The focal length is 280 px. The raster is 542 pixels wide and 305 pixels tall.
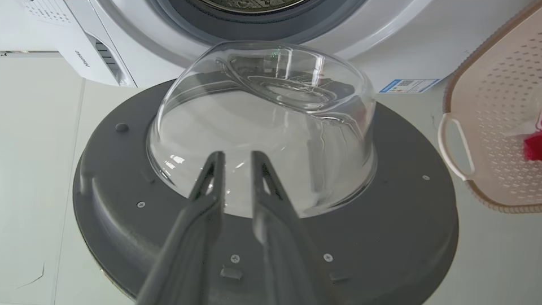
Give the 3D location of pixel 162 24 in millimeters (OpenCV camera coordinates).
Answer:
(-184, -218, 445)

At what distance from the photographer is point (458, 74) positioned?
1.614 ft

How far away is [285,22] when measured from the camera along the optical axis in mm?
526

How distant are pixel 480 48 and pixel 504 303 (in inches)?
19.23

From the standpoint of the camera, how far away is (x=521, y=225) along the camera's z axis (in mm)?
555

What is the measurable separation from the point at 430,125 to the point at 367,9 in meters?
0.427

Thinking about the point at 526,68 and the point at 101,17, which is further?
the point at 526,68

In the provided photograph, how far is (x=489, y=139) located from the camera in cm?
50.4

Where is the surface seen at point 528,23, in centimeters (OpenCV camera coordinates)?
(34.2, -17.2, 39.8)

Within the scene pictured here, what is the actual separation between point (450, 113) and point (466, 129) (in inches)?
1.36

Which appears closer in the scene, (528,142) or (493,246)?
(528,142)

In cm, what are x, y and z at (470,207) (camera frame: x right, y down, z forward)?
(42.6, 11.7, 65.7)

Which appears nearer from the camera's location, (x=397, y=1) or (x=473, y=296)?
(x=397, y=1)

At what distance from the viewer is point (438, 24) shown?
48.0cm

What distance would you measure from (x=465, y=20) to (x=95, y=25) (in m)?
0.601

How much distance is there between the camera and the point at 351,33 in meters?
0.513

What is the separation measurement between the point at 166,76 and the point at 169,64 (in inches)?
1.57

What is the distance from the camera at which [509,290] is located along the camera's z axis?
575 millimetres

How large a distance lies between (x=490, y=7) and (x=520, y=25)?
0.069 meters

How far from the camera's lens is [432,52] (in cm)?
56.3

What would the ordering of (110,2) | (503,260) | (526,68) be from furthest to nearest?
(503,260)
(526,68)
(110,2)

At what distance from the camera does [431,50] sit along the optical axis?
0.558 meters

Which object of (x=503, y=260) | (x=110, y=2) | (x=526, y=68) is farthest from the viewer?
(x=503, y=260)
